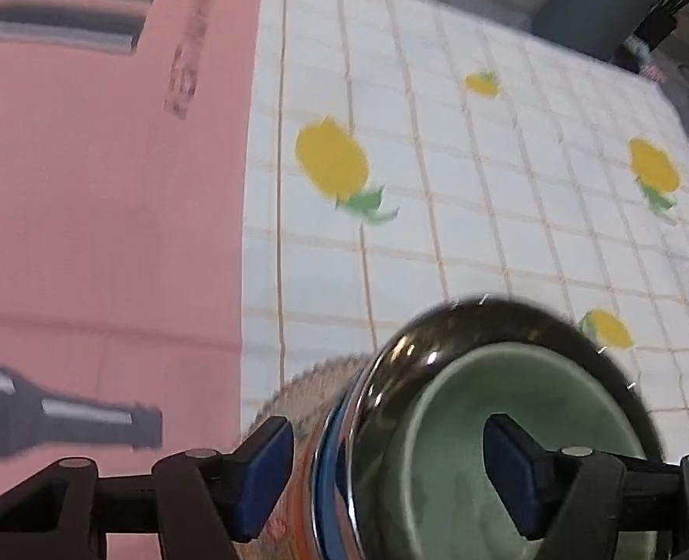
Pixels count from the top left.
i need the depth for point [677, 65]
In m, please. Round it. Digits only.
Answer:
1.91
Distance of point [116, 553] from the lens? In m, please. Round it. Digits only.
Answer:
0.20
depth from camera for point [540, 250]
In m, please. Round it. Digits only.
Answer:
0.38
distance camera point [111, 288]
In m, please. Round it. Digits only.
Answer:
0.26
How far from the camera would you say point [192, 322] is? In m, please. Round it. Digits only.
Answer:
0.27
